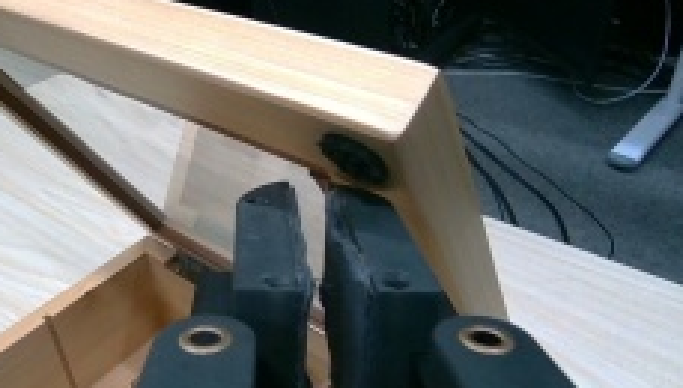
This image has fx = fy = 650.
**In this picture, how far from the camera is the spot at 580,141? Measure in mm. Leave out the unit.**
1885

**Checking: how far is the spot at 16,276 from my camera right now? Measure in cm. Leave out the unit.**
45.6

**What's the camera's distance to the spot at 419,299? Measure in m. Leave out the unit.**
0.074

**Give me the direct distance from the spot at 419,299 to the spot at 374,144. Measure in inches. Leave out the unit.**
0.9

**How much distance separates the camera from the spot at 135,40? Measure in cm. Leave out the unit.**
11.3

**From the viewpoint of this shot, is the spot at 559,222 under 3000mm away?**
Yes

